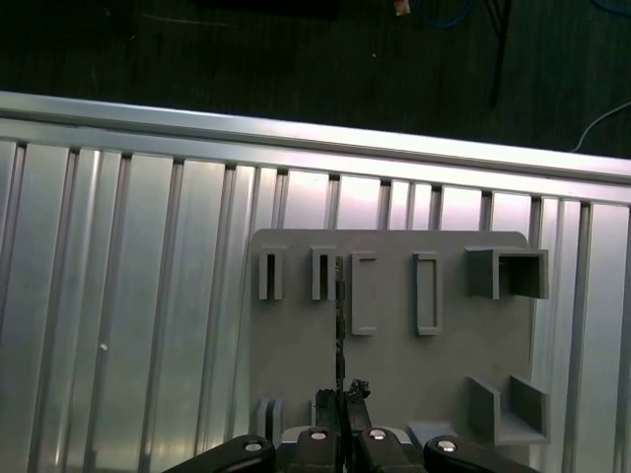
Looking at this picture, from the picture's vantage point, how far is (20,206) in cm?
28.8

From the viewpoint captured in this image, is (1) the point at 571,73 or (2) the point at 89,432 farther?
(1) the point at 571,73

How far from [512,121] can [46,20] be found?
1379mm

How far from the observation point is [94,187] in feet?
0.955

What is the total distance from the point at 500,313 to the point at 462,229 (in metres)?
0.069

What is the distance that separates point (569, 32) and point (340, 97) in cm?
73.7

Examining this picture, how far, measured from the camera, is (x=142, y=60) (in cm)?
111.1

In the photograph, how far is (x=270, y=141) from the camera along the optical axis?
0.988 feet

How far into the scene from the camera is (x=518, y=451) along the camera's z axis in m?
0.288

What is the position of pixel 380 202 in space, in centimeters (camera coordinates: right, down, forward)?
(5.0, -3.0, 30.0)

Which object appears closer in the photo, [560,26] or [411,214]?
[411,214]

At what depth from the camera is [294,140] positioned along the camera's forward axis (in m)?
0.296

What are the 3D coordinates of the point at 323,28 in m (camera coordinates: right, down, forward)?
(0.028, -0.621, 1.127)

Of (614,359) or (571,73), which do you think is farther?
(571,73)

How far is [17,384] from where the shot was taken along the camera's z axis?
28.4 cm

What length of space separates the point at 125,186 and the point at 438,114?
1.023 metres

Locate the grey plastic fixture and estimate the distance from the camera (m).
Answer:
[395, 364], 0.286 m

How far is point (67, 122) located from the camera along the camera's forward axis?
29.5cm
